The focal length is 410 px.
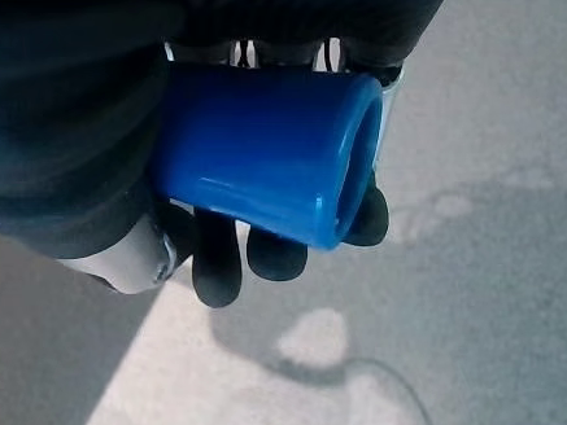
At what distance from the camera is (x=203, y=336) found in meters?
0.393

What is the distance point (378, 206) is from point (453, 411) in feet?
1.089

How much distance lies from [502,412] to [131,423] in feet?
1.108

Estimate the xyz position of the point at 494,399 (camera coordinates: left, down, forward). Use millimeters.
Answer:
(-187, 168, 374)

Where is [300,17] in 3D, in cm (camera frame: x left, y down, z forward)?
(-0.2, -3.0, 6.8)

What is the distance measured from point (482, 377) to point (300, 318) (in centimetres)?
16.9

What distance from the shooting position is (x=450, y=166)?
0.458 metres

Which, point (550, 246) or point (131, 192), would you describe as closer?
point (131, 192)

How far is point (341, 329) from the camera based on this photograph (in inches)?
15.68

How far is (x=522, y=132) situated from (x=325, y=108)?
46.4 cm

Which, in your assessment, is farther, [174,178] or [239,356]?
[239,356]

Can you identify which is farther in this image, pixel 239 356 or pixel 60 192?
pixel 239 356

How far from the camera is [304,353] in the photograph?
389mm

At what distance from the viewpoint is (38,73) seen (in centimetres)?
5.3

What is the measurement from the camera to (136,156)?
64 mm

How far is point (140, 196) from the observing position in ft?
0.247

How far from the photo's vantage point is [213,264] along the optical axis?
0.349 feet
